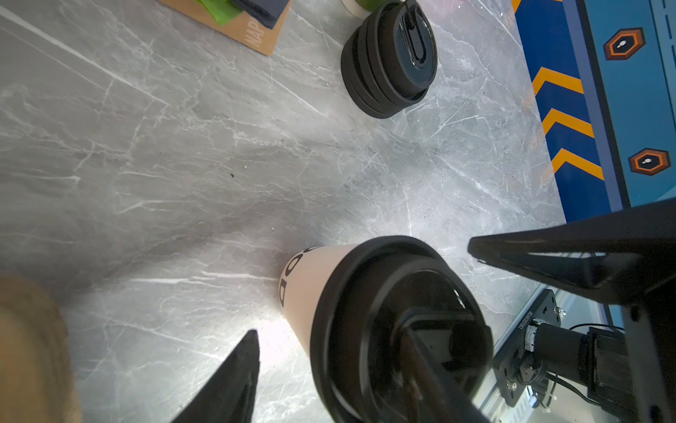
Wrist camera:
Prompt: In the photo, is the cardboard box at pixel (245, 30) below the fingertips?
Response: no

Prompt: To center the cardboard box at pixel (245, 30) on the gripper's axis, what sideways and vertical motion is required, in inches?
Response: 2.4 in to the left; 4.7 in up

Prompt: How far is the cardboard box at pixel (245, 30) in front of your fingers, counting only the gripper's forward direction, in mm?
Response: 159 mm

